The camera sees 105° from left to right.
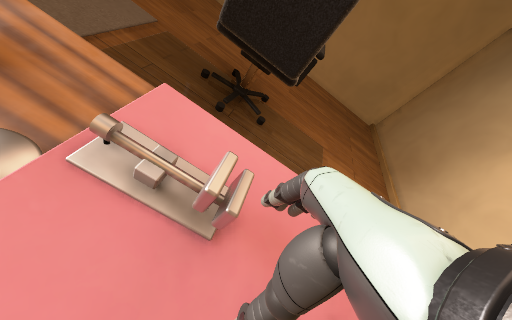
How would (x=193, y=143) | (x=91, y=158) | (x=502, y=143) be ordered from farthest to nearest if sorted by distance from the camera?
(x=502, y=143) → (x=193, y=143) → (x=91, y=158)

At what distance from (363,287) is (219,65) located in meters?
2.25

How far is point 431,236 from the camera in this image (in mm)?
65

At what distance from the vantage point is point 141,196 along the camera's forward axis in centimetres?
24.9

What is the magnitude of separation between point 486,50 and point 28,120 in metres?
4.13

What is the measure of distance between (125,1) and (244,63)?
1.21 m

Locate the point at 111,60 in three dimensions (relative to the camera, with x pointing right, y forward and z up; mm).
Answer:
(-264, 361, 182)

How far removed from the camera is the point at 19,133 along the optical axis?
228 mm

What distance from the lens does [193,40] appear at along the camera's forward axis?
6.670 ft

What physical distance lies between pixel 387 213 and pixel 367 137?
11.879 ft

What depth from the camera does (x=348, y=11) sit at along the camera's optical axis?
3.236ft

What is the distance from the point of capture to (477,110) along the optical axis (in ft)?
7.08

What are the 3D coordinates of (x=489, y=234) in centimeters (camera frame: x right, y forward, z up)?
(180.2, 152.6, -57.5)

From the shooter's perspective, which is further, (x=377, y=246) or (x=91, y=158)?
(x=91, y=158)

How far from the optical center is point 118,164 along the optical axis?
10.07 inches

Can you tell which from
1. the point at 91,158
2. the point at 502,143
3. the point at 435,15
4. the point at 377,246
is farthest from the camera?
the point at 435,15

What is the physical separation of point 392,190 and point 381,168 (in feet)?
1.46

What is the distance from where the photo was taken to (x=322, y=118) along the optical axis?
105.36 inches

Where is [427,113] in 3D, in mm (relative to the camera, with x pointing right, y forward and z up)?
(2361, 2723, 640)

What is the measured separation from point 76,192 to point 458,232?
2.50 metres

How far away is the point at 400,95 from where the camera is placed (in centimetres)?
317.4

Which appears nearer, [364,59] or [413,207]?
[413,207]

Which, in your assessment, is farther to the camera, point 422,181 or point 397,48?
point 397,48
